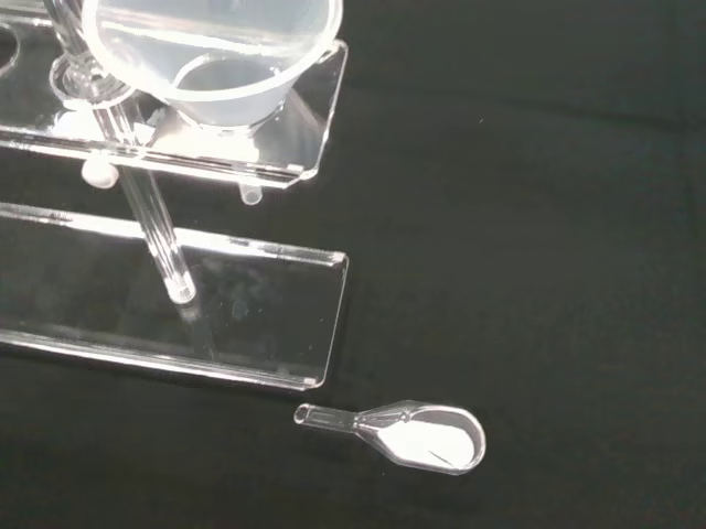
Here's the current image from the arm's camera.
3D dist the surface at (66, 18) to the surface at (682, 116):
18 inches
lens-to-surface at (51, 233) distance:
18 inches
the surface at (331, 477) vs the surface at (682, 116) nearer:
The surface at (331, 477)
the surface at (253, 343) depth from viewpoint:
16 inches
the surface at (51, 233) to the surface at (257, 149) dist:
10 inches
lens-to-surface at (280, 411) distance:
15 inches
the surface at (331, 477) to the surface at (253, 343) straight line:
4 inches
the surface at (257, 149) depth estimate:
10 inches
